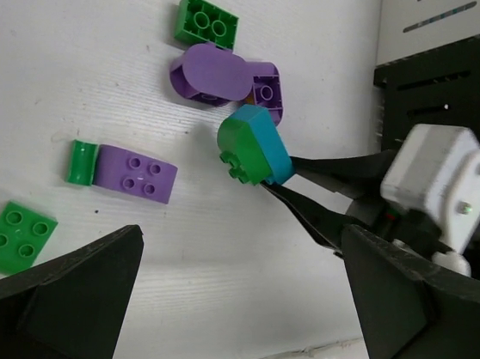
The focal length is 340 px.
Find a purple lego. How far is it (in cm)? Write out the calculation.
Position in the image: (125, 171)
Endpoints: (96, 164), (173, 183)
Span in pixels = sqrt((173 - 96)^2 + (183 - 164)^2) = 79 px
Real span: about 5.8 cm
Distance = focal length * real span / span in pixels = 340 * 5.8 / 79 = 25.0 cm
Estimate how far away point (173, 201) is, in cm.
28.8
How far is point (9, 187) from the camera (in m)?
0.225
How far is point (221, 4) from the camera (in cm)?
30.1
